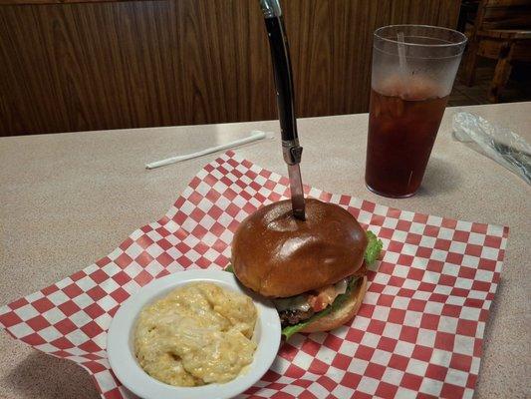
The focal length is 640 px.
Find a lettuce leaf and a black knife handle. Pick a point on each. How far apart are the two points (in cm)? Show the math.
Lettuce leaf: pixel (322, 312), depth ≈ 52.0 cm
Black knife handle: pixel (281, 69), depth ≈ 44.4 cm
Offset in the image plane ≈ 18.6 cm
Depth offset = 52.0 - 44.4 = 7.6 cm
Total distance = √(offset in the image plane² + depth offset²) = √(18.6² + 7.6²) = 20.1 cm
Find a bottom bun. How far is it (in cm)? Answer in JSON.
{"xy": [341, 311], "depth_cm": 52.8}
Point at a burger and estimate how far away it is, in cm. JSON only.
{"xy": [306, 262], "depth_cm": 51.1}
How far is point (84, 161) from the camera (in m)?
0.74
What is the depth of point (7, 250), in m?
0.59
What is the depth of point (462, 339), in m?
0.49
